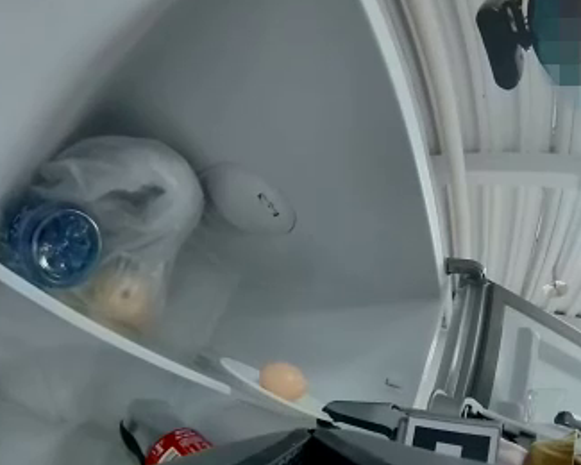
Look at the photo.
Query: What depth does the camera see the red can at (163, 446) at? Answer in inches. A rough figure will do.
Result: 11
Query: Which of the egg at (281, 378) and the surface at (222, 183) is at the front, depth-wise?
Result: egg at (281, 378)
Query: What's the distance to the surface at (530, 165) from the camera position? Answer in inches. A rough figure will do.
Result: 50
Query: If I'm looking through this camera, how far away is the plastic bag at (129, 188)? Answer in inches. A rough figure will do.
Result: 10
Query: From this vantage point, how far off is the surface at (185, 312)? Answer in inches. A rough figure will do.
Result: 19
